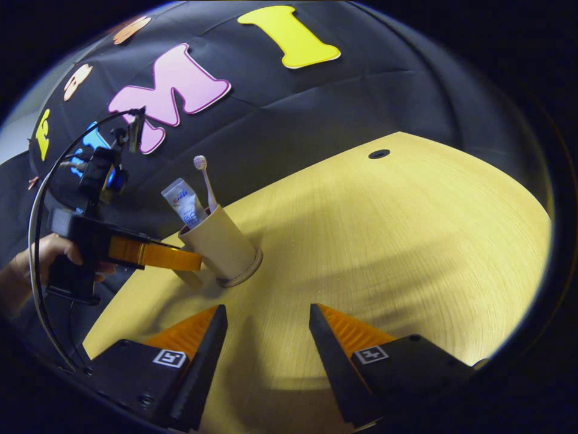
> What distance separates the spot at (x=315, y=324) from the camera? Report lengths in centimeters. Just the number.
11.7
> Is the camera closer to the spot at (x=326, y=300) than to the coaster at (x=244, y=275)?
yes
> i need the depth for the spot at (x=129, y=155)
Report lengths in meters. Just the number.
0.450
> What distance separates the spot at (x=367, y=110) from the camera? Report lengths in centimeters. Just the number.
42.9
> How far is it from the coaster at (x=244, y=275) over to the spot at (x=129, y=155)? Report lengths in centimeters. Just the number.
60.6
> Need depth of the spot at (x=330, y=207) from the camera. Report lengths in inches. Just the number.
11.8
